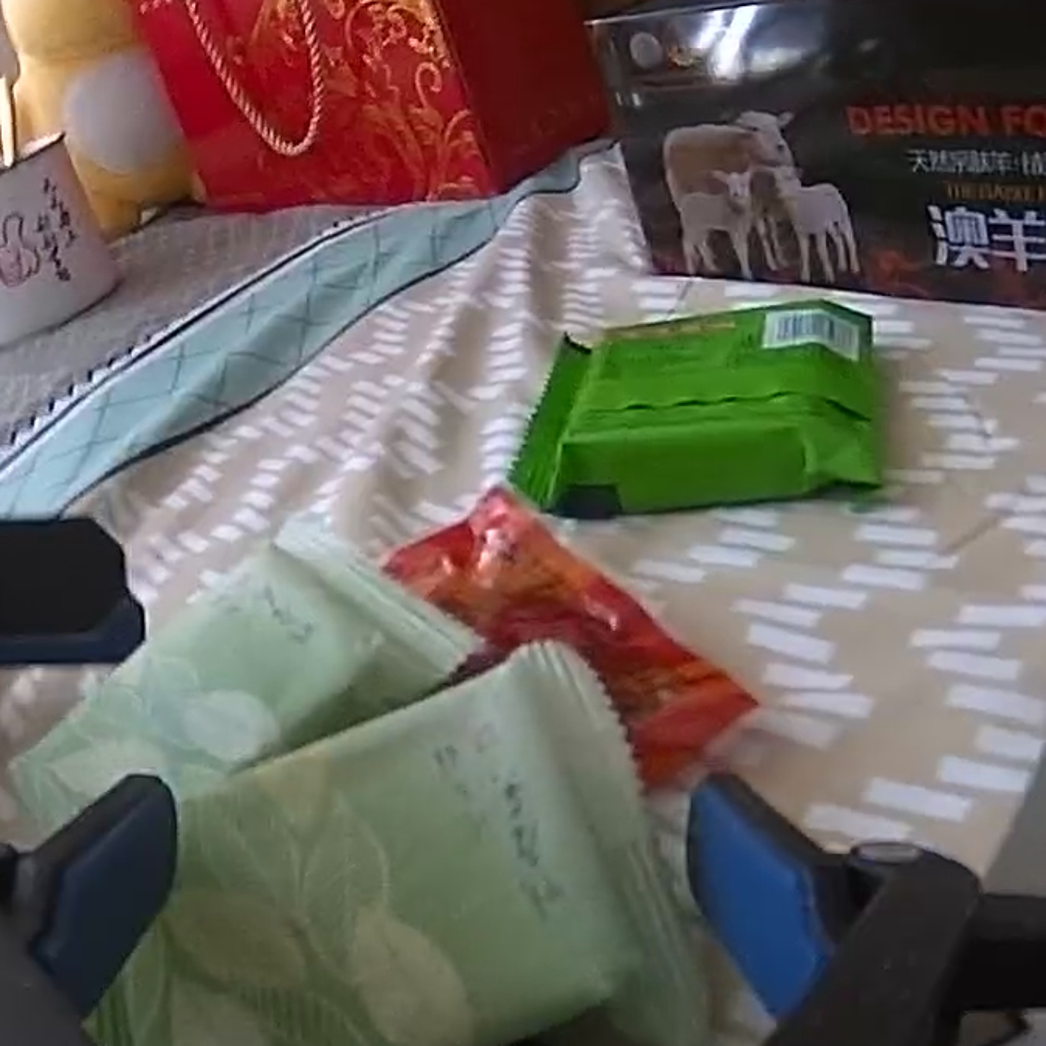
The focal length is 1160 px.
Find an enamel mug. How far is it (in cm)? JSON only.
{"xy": [14, 242], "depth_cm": 51.7}
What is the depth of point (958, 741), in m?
0.159
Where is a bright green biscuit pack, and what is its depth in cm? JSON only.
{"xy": [704, 436], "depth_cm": 22.6}
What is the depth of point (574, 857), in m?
0.137
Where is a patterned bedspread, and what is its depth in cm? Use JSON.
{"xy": [921, 521], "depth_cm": 20.4}
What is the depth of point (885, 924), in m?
0.078
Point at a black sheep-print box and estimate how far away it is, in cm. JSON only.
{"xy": [983, 134], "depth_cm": 24.0}
